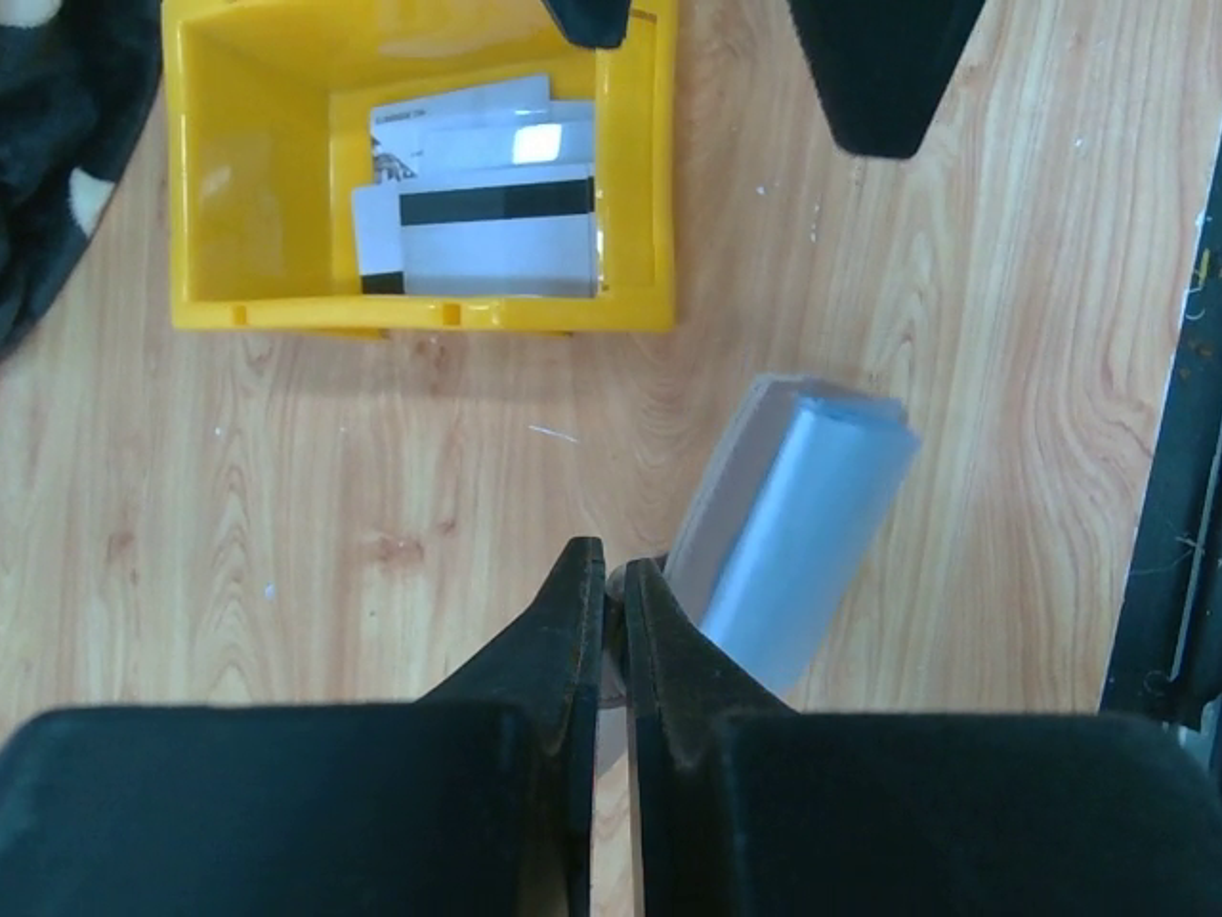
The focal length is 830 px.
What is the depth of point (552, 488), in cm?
33.9
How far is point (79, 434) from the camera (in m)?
0.442
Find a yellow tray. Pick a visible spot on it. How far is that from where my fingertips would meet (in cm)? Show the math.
Where the fingertips would meet: at (621, 570), depth ≈ 14.9 cm
Yellow tray: at (210, 191), depth ≈ 30.7 cm
Forward = object depth − fingertip depth = 30.7 − 14.9 = 15.8 cm
Right of the fingertips ≈ -15.5 cm
Down from the fingertips ≈ -12.2 cm
Distance = √(forward² + right² + down²) = √(15.8² + (-15.5)² + (-12.2)²) = 25.3 cm
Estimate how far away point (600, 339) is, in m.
0.325
